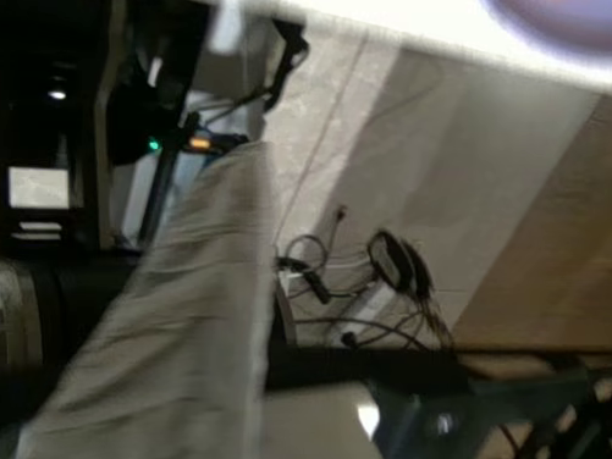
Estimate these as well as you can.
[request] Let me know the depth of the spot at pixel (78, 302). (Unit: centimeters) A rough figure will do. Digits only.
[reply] 49
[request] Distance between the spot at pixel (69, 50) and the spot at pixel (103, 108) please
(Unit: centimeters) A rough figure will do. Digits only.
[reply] 7
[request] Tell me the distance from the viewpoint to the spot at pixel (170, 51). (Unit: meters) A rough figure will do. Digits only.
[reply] 0.95
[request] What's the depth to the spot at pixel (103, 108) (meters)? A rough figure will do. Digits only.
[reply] 0.89
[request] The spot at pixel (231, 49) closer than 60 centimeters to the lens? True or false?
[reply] False.
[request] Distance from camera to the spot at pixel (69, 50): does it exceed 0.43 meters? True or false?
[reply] True.
